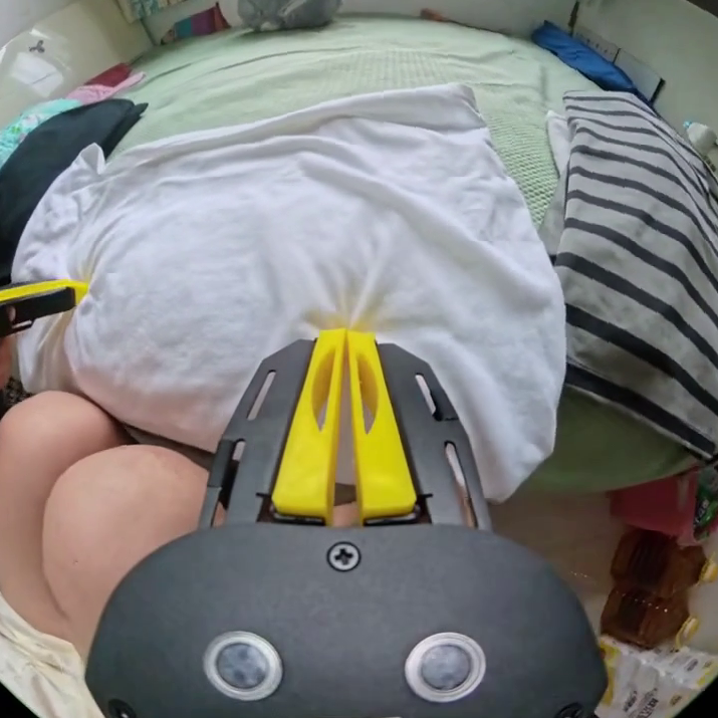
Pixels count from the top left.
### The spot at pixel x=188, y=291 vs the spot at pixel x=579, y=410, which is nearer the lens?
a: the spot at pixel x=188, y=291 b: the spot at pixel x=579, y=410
b

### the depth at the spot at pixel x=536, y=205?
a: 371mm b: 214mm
b

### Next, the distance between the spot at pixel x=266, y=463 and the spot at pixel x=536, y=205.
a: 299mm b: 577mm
a

